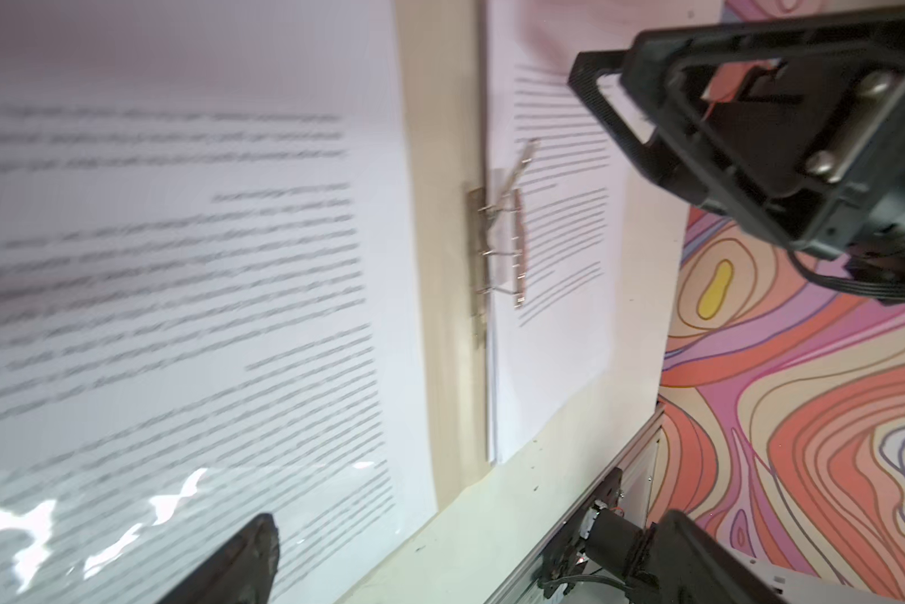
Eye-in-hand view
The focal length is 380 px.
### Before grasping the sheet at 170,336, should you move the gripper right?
no

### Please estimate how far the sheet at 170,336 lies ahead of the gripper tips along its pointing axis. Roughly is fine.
roughly 6 cm

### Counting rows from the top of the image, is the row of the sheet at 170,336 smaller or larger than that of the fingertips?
smaller

